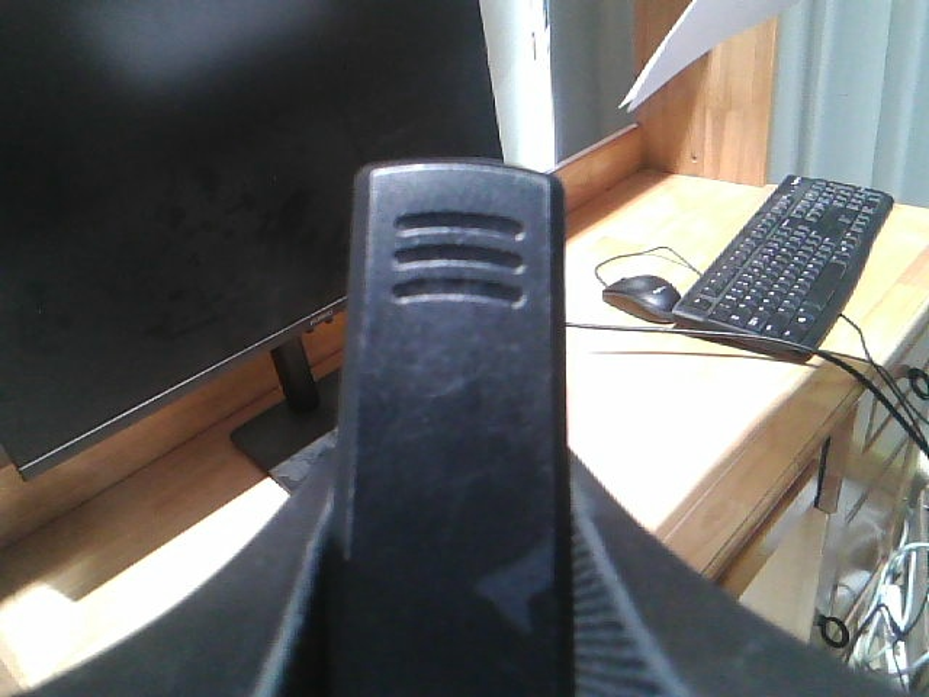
Question: What's the depth of the black keyboard in this frame (m)? No need to be exact.
Answer: 0.87

Question: Give me the range from the camera to the mouse. Use m. No need to be exact.
Answer: 0.85

Question: Longest side of the mouse — how long (m)? No need to be exact.
Answer: 0.08

Question: For a two-finger grasp, how wide is the mouse (m)? No need to be exact.
Answer: 0.05

Question: I want to know how far the black keyboard is from the mouse. Use m. No need to be exact.
Answer: 0.19

